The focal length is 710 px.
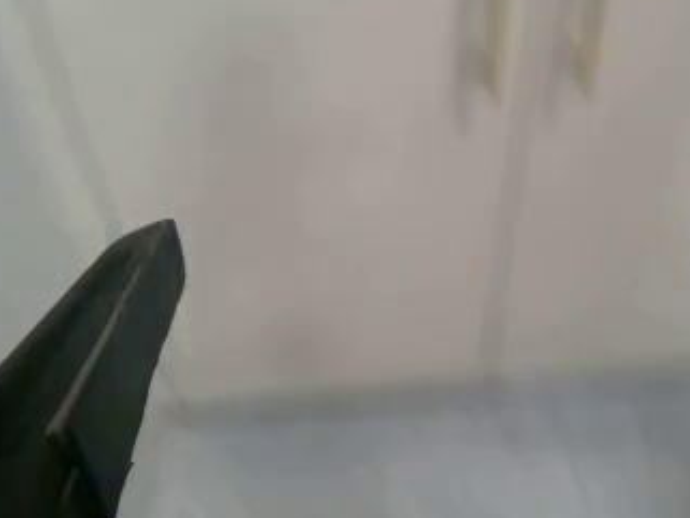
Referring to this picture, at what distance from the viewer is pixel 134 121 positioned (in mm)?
622

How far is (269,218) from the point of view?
2.310ft

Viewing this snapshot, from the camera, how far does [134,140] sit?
0.633 m

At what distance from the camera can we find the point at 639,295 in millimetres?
825

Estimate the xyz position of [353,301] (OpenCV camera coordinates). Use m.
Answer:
(0.010, 0.048, 0.794)

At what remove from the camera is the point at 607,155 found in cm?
67.9

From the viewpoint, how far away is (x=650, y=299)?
830mm

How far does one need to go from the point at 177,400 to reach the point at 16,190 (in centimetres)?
37.4

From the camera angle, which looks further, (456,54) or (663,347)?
(663,347)

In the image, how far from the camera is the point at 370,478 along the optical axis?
3.109 ft

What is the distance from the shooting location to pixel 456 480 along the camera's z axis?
94.0 cm

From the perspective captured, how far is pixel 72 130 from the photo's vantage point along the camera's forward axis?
0.623 m

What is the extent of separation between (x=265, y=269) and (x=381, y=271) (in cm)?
12.4

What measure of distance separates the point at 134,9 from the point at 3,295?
0.248 m

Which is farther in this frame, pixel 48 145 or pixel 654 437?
pixel 654 437

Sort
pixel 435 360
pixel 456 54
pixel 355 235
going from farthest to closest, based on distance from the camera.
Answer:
pixel 435 360
pixel 355 235
pixel 456 54

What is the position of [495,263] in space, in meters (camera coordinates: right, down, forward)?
(0.167, 0.005, 0.771)

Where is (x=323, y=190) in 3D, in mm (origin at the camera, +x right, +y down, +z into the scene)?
(-20, -66, 684)

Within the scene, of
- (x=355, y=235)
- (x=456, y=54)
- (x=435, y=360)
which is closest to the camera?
(x=456, y=54)

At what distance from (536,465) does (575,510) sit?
78 mm

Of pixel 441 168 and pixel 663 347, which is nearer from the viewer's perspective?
pixel 441 168

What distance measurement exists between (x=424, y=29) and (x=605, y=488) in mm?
665

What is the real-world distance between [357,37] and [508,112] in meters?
0.158
